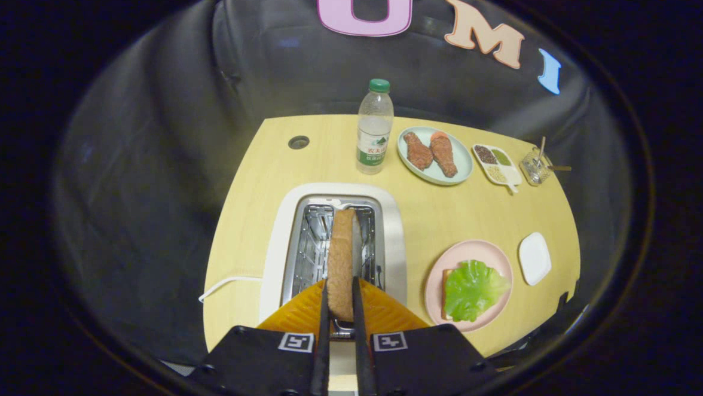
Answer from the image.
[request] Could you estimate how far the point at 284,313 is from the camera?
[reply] 8.8 centimeters
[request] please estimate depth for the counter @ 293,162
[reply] 46.3 centimeters
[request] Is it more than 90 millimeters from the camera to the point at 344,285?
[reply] yes
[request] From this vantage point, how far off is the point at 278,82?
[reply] 55.4 centimeters
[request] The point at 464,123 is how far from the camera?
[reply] 69.5 centimeters
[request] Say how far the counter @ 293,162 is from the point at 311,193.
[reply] 29.5 centimeters
